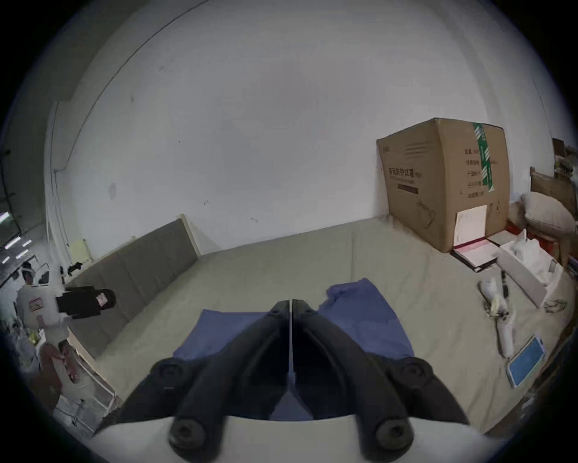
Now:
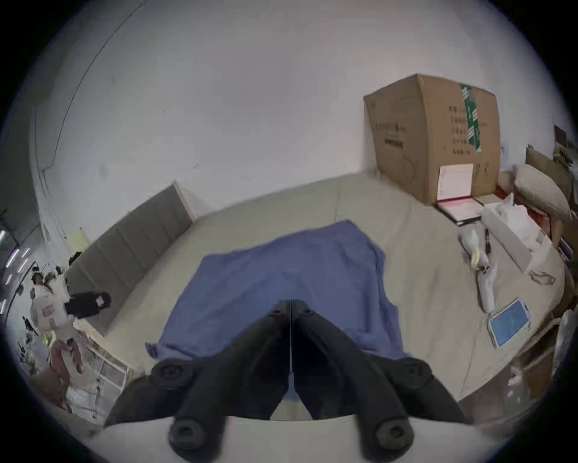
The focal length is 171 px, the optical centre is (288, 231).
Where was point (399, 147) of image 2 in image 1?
[414, 193]
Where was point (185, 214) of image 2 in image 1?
[191, 249]
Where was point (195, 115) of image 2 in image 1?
[209, 150]
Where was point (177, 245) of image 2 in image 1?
[180, 281]
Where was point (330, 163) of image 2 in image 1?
[342, 209]
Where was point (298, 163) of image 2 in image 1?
[310, 208]
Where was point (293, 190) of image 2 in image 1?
[304, 236]
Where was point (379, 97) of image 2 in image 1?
[394, 142]
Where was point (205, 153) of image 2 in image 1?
[216, 190]
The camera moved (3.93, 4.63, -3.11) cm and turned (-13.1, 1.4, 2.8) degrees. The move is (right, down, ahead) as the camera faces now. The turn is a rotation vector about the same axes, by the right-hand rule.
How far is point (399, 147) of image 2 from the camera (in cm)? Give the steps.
In image 1: (414, 193)
Lens distortion: too large to triangulate
Depth ≈ 63.6 cm
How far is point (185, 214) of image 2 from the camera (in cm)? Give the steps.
In image 1: (191, 249)
Lens distortion: too large to triangulate
Depth ≈ 123.9 cm
